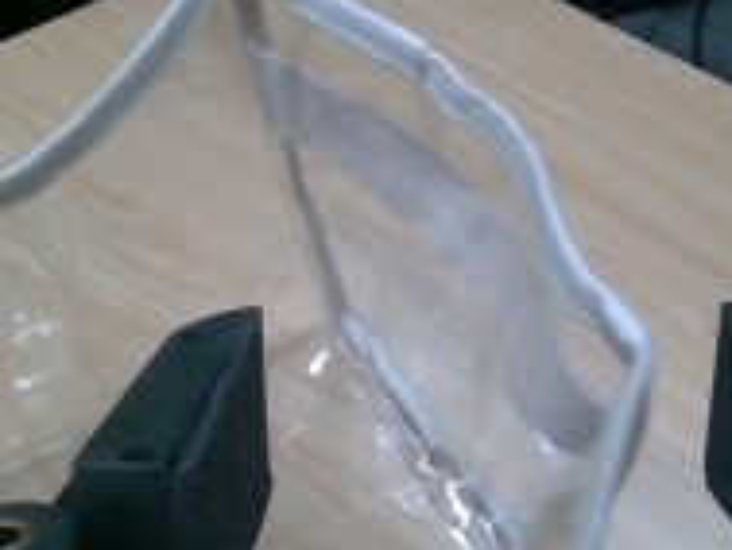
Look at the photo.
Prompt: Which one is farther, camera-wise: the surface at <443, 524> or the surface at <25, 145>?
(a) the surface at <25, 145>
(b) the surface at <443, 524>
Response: a

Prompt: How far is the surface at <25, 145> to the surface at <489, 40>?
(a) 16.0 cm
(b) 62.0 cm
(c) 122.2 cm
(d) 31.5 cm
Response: d

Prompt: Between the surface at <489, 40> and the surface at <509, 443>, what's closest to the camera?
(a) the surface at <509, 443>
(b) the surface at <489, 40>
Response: a

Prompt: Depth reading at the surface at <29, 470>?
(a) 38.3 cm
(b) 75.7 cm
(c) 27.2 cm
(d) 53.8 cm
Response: a

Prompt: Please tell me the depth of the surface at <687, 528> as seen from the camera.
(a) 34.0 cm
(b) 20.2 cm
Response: a

